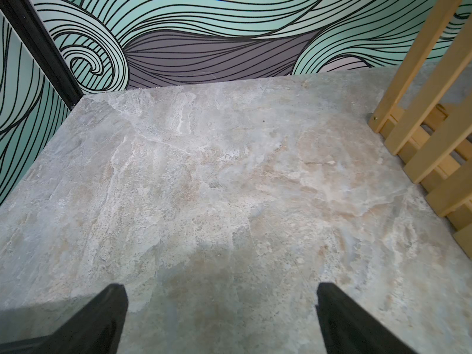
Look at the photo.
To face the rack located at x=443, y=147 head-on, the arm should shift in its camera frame up.
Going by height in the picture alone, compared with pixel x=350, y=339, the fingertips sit higher.
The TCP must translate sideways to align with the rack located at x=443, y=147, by 0.197 m right.
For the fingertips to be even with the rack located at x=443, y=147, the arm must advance 0.105 m.
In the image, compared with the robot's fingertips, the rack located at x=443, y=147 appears higher.
